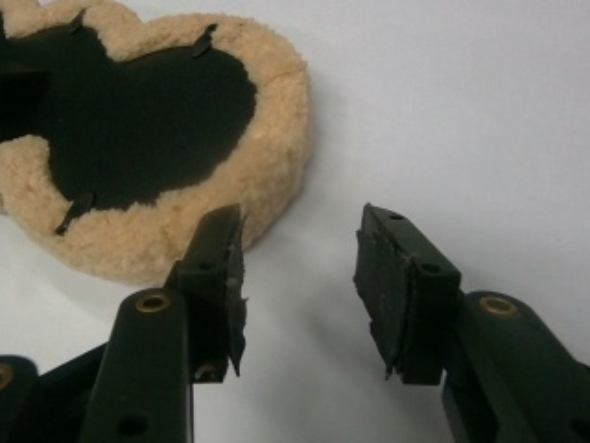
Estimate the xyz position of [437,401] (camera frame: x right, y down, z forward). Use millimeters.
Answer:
(40, 51, 117)

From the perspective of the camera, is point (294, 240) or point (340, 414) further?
point (294, 240)

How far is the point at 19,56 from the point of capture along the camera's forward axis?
7.89 inches

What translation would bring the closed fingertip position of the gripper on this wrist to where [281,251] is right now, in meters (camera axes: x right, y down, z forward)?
(-0.005, 0.005, 0.035)

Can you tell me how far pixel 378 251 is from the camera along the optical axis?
3.52 inches

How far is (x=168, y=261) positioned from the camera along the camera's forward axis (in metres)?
0.125

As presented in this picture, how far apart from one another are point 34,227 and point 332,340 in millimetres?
113

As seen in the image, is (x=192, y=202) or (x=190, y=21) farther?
(x=190, y=21)

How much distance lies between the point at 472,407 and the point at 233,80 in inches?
5.42

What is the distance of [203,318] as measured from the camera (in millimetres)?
74

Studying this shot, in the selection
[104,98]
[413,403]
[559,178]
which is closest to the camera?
[413,403]

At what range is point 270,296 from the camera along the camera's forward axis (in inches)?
5.51

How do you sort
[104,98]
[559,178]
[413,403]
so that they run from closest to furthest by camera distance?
[413,403] → [559,178] → [104,98]

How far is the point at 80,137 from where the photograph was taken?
0.159 m

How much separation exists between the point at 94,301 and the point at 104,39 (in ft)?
0.425

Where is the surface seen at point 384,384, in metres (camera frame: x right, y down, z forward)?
(0.026, 0.048, 0.121)

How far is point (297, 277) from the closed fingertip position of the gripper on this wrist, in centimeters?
3.2

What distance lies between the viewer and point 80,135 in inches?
6.28

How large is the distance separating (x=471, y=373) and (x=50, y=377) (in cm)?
6.6

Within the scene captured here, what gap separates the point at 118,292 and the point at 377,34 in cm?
16.9

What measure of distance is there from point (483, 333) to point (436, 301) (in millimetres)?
10

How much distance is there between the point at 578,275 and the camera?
12.9 centimetres

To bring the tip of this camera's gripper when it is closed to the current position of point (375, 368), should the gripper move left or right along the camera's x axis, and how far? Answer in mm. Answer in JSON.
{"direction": "right", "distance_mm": 25}

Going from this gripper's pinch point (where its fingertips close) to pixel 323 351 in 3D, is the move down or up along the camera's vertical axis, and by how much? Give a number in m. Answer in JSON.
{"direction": "down", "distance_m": 0.035}

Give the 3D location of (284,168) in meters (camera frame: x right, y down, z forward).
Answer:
(-0.004, -0.018, 0.137)

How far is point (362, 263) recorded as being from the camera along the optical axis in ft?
0.330
